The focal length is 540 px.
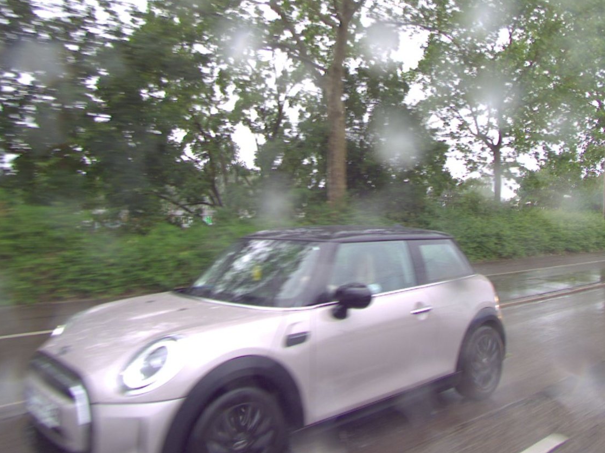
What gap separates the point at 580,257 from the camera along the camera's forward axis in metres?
18.6

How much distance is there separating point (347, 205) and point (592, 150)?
69.2 ft

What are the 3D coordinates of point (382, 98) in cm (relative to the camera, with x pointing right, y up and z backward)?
(238, 364, -1578)

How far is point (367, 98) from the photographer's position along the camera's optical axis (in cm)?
1516

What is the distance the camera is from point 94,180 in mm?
13156

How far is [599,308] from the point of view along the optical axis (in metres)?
8.83

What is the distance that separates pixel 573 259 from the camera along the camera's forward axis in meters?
17.5

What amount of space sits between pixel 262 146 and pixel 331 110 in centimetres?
335

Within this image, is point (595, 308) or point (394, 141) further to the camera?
point (394, 141)

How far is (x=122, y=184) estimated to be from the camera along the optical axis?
12717 mm

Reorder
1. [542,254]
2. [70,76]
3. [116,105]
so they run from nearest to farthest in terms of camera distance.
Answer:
[70,76], [116,105], [542,254]

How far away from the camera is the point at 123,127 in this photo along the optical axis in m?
10.9

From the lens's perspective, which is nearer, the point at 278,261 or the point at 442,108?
the point at 278,261

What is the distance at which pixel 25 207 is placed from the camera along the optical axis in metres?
8.85

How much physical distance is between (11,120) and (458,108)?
15.4m

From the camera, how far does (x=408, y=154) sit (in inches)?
587

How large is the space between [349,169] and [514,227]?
255 inches

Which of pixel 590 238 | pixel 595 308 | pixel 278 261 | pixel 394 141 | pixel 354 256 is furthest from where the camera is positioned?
pixel 590 238

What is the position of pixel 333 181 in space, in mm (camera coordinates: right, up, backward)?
(864, 1166, -14359)

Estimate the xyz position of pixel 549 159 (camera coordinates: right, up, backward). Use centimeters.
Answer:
(950, 251, -2044)

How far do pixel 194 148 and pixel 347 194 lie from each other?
18003mm

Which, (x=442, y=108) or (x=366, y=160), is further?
(x=442, y=108)

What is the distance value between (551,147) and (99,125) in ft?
49.3
